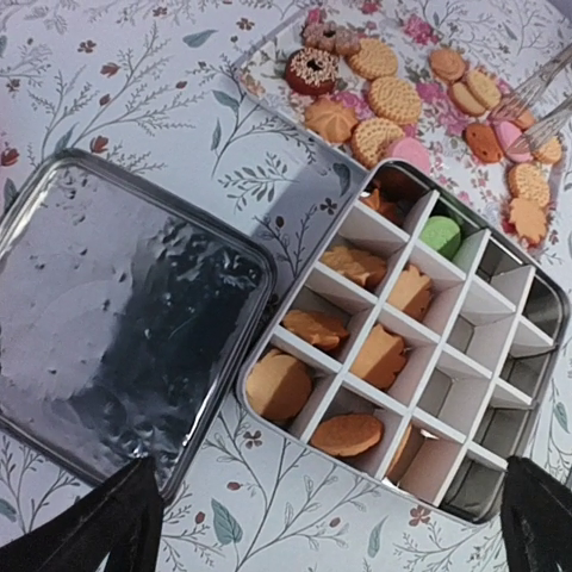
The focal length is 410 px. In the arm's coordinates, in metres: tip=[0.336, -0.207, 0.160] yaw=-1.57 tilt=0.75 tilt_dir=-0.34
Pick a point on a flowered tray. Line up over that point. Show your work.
Flowered tray: at (411, 36)
Going straight down, the gripper lands at: (257, 424)
Error right in the image ≈ 0.134 m
Error up in the image ≈ 0.362 m
Image right, in the arm's axes = (cos(yaw), sin(yaw)) = (cos(-1.57), sin(-1.57)) = (0.001, -1.000)
Image up, in the arm's axes = (-sin(yaw), cos(yaw)) = (1.000, 0.001)
Move = error right × image right + error up × image up = 0.134 × (0.001, -1.000) + 0.362 × (1.000, 0.001) = (0.362, -0.134) m
Goal = tip + move = (0.336, -0.207) + (0.362, -0.134) = (0.698, -0.341) m
Distance to move = √(0.362² + (-0.134)²) = 0.386 m
Lined up to begin with (within 0.02 m)? 0.386 ≥ 0.02, so no
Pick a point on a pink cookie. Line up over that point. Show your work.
Pink cookie: at (417, 149)
Going straight down, the gripper lands at: (257, 424)
Error right in the image ≈ 0.111 m
Error up in the image ≈ 0.199 m
Image right, in the arm's axes = (cos(yaw), sin(yaw)) = (cos(-1.57), sin(-1.57)) = (0.001, -1.000)
Image up, in the arm's axes = (-sin(yaw), cos(yaw)) = (1.000, 0.001)
Move = error right × image right + error up × image up = 0.111 × (0.001, -1.000) + 0.199 × (1.000, 0.001) = (0.199, -0.111) m
Goal = tip + move = (0.336, -0.207) + (0.199, -0.111) = (0.535, -0.318) m
Distance to move = √(0.199² + (-0.111)²) = 0.228 m
Lined up to begin with (within 0.02 m)? 0.228 ≥ 0.02, so no
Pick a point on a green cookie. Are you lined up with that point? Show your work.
Green cookie: at (441, 235)
Going straight down, the gripper lands at: (257, 424)
Error right in the image ≈ 0.117 m
Error up in the image ≈ 0.125 m
Image right, in the arm's axes = (cos(yaw), sin(yaw)) = (cos(-1.57), sin(-1.57)) = (0.001, -1.000)
Image up, in the arm's axes = (-sin(yaw), cos(yaw)) = (1.000, 0.001)
Move = error right × image right + error up × image up = 0.117 × (0.001, -1.000) + 0.125 × (1.000, 0.001) = (0.125, -0.117) m
Goal = tip + move = (0.336, -0.207) + (0.125, -0.117) = (0.461, -0.324) m
Distance to move = √(0.125² + (-0.117)²) = 0.171 m
Lined up (within 0.02 m)? 0.171 ≥ 0.02, so no
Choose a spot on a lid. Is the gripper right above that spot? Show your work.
Lid: at (110, 306)
Going straight down, the gripper lands at: (257, 424)
Error right in the image ≈ -0.097 m
Error up in the image ≈ 0.069 m
Image right, in the arm's axes = (cos(yaw), sin(yaw)) = (cos(-1.57), sin(-1.57)) = (0.001, -1.000)
Image up, in the arm's axes = (-sin(yaw), cos(yaw)) = (1.000, 0.001)
Move = error right × image right + error up × image up = -0.097 × (0.001, -1.000) + 0.069 × (1.000, 0.001) = (0.069, 0.097) m
Goal = tip + move = (0.336, -0.207) + (0.069, 0.097) = (0.405, -0.110) m
Distance to move = √(0.069² + 0.097²) = 0.119 m
Lined up (within 0.02 m)? 0.119 ≥ 0.02, so no
